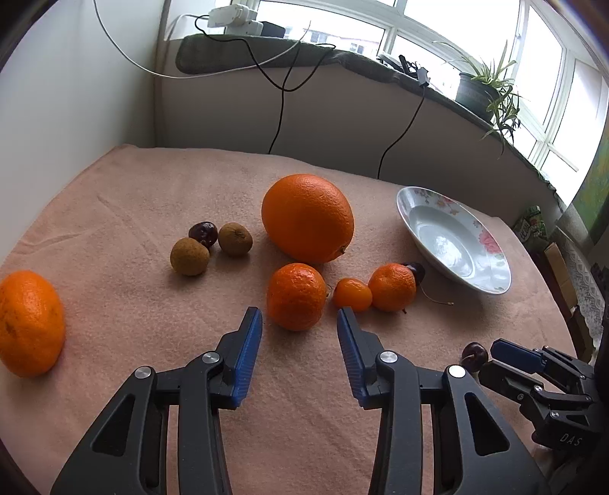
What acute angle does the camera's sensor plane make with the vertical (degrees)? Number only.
43
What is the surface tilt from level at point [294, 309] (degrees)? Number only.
59
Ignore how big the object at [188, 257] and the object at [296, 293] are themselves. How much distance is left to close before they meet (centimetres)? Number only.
5
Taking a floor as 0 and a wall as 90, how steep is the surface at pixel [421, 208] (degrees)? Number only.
30
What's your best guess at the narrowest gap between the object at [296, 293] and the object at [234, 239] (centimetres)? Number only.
5
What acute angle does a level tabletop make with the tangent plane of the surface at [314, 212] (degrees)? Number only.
48
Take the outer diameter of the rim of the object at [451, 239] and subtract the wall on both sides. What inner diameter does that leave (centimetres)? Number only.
17
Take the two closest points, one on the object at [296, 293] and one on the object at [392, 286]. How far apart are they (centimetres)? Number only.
4
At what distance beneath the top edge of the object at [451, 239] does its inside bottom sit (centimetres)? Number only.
3
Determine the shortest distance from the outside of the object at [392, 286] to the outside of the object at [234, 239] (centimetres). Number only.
9
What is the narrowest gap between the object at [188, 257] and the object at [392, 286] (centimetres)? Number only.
12
